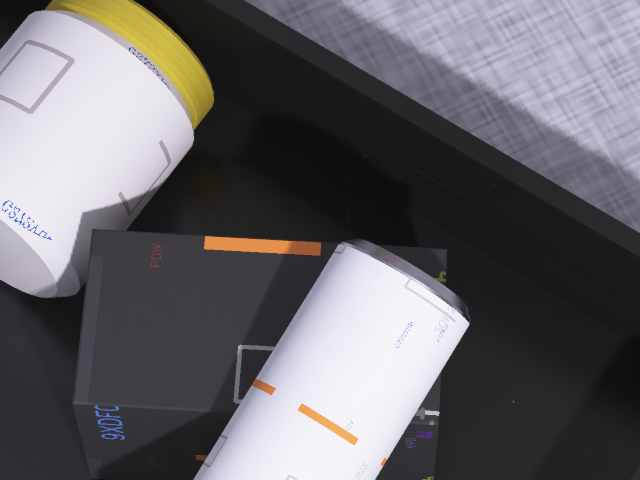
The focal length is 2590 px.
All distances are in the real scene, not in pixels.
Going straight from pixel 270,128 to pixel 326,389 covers 8 in.
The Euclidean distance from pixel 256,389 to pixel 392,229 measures 6 in.
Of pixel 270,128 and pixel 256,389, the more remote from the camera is pixel 270,128.
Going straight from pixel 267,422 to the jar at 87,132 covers 6 in.
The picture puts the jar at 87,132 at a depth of 38 in.
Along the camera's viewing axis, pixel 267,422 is 34 in out.
